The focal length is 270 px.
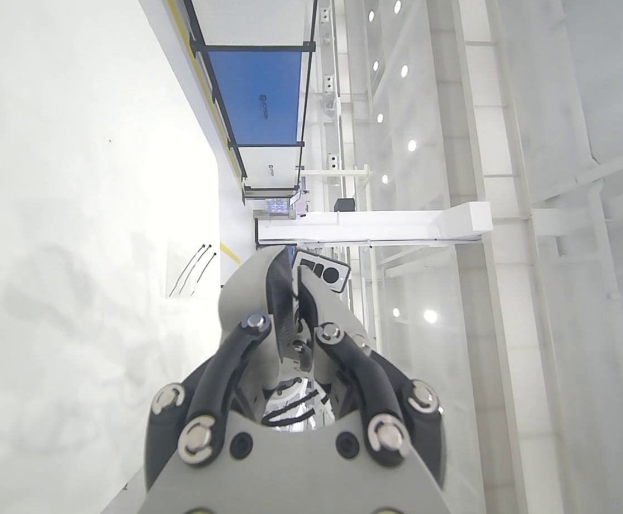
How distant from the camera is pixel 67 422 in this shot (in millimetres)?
184

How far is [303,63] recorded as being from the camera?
2.26m

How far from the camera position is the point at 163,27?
1.51 metres

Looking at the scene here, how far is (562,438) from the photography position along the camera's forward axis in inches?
100.84

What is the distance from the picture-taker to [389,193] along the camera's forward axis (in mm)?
4665

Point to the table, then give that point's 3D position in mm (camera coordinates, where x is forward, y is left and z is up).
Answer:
[53,122], at (187, 208, 109)

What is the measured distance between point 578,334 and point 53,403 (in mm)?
3660

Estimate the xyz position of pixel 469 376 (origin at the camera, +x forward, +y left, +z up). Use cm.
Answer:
(324.5, -195.4, -149.1)

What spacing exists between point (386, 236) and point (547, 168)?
1.71 meters

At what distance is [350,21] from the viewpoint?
4.96m

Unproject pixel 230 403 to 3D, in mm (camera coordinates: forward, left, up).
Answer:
(68, 23, -41)

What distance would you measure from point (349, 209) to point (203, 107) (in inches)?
93.90

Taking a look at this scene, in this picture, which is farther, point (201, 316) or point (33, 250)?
point (201, 316)

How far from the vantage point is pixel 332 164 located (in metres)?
4.87

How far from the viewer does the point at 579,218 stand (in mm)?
2506

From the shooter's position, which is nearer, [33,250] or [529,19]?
[33,250]

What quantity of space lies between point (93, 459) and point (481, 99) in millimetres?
4241

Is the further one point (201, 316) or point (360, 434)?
point (201, 316)
